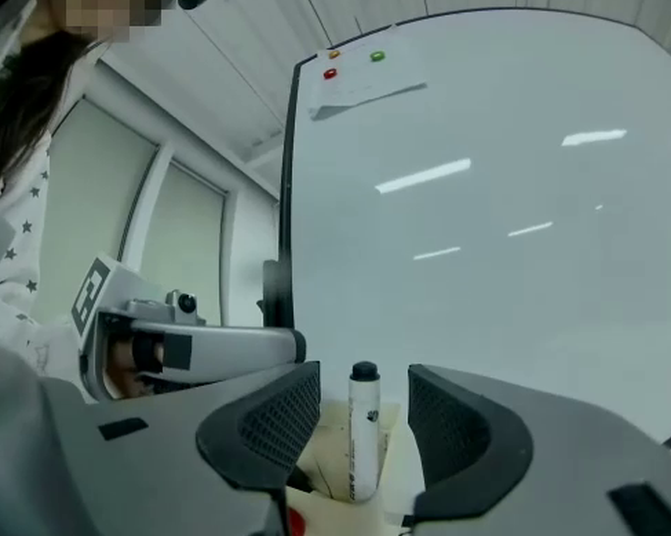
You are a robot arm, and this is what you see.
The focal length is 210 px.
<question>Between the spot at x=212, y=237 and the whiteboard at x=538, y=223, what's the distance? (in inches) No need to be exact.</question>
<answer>84in</answer>
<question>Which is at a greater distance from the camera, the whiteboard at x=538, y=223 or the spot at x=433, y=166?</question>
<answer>the spot at x=433, y=166</answer>
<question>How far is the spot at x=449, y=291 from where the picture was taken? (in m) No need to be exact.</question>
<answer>0.19m</answer>
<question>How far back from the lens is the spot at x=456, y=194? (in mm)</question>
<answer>196mm</answer>
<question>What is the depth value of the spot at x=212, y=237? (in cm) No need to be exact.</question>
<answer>180cm</answer>
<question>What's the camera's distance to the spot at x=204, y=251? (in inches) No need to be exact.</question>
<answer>68in</answer>
